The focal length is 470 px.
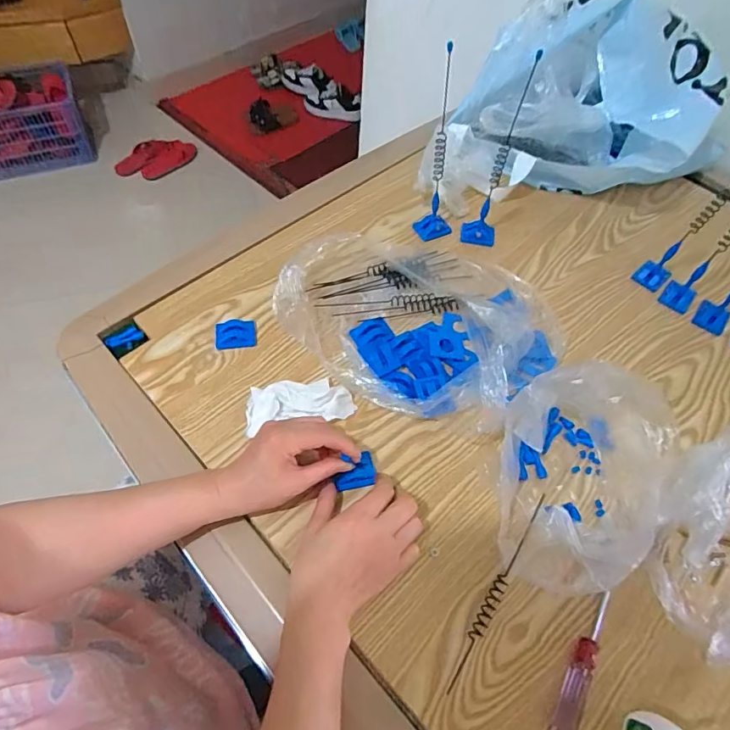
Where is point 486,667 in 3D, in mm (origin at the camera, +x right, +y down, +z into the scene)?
(98, 246, 375)

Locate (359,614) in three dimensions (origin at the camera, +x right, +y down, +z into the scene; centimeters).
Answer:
(-0.6, 21.3, 39.2)

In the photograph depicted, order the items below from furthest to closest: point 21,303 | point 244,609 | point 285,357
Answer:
point 21,303, point 285,357, point 244,609

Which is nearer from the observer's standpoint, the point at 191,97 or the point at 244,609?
the point at 244,609

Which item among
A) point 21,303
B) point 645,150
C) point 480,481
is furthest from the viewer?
point 21,303

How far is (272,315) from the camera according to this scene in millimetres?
559

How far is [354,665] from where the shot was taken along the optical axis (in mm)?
379

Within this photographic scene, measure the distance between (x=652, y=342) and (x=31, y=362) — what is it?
1.631 m

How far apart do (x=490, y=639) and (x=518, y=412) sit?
0.199 meters

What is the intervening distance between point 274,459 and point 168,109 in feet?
7.834

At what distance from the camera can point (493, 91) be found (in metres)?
0.729

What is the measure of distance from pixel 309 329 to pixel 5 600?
0.361 m

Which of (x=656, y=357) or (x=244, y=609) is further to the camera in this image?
(x=656, y=357)

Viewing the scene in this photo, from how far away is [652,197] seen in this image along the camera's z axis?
0.740 meters

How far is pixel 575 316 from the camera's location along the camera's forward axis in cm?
59.5

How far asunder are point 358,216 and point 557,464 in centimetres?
41.6

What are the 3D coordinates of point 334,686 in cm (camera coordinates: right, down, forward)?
(-2.3, 23.5, 33.2)

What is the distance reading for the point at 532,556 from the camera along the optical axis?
41.9 centimetres

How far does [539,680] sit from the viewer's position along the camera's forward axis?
37.2 cm

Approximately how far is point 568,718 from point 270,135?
95.10 inches

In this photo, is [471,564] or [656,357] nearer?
[471,564]

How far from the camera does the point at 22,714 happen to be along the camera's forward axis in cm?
25.9

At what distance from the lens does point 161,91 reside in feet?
7.856
